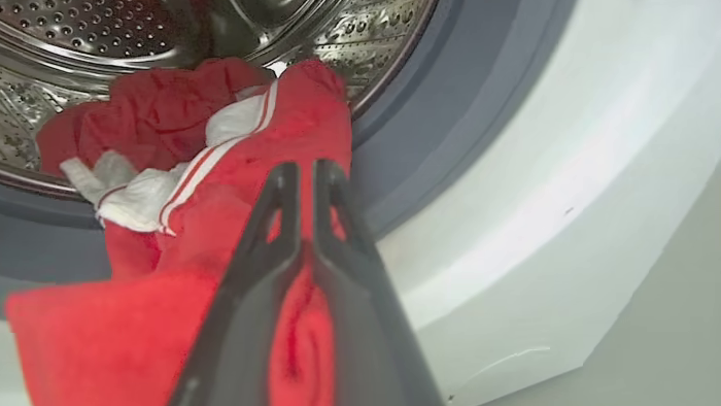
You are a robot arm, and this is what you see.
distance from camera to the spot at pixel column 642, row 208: 33.0 centimeters
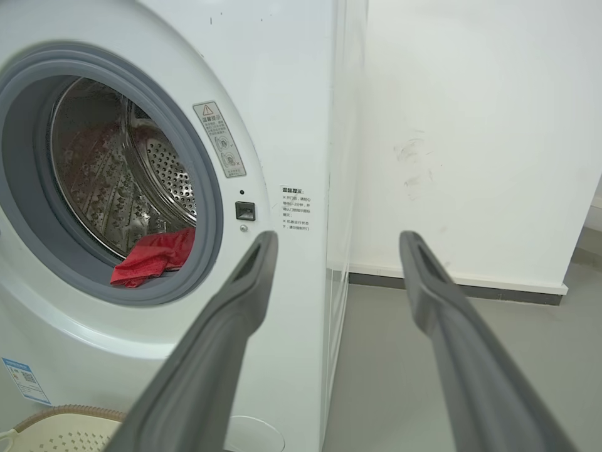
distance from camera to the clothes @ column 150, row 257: 53.8 centimeters
